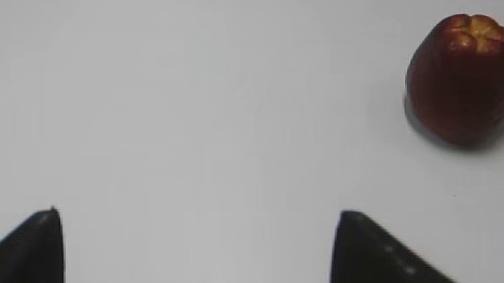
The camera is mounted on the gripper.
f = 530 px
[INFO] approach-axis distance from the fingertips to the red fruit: 21.1 cm
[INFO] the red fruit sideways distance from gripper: right by 16.8 cm
